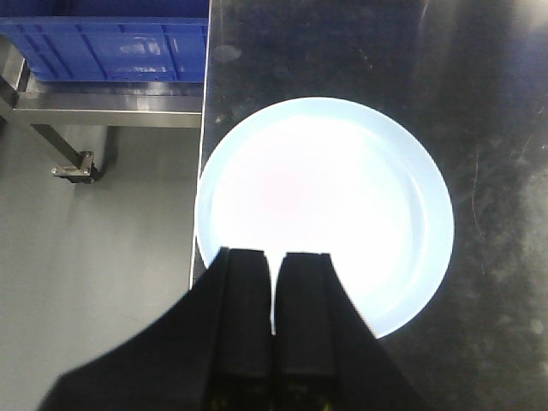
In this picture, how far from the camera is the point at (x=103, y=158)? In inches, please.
Around 49.3 inches.

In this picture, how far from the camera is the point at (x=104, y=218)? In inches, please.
Around 46.5 inches.

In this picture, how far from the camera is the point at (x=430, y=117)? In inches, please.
Around 13.7 inches.

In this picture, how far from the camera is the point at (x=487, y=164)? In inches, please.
Around 13.1 inches.

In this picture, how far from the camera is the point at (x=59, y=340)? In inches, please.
Around 41.6 inches.

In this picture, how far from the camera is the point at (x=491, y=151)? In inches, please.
Around 13.2 inches.

